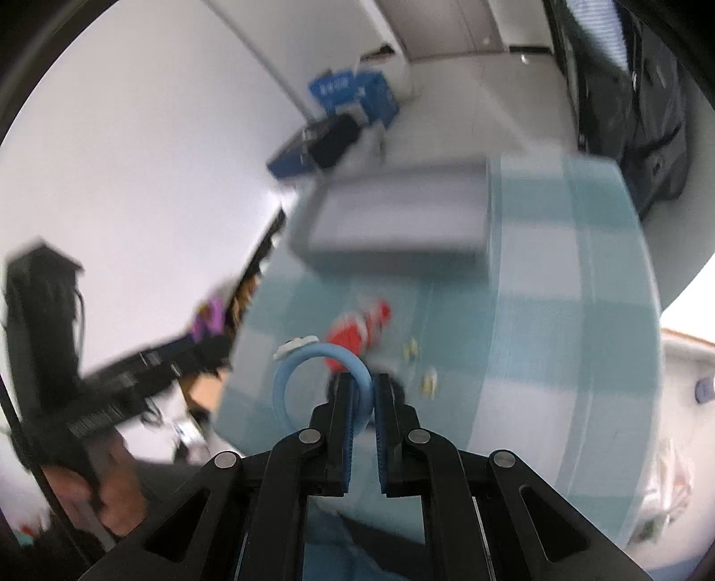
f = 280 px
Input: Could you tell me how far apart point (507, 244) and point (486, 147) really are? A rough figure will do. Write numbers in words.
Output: Thirty-six inches.
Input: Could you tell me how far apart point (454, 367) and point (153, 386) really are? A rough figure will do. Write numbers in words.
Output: Eight inches.
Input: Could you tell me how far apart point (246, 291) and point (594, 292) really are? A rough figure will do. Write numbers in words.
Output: Thirty-eight inches.
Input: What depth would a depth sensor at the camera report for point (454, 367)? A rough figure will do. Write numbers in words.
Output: Eight inches.
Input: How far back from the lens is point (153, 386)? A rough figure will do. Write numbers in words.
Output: Four inches.
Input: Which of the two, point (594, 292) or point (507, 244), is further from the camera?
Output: Point (507, 244).
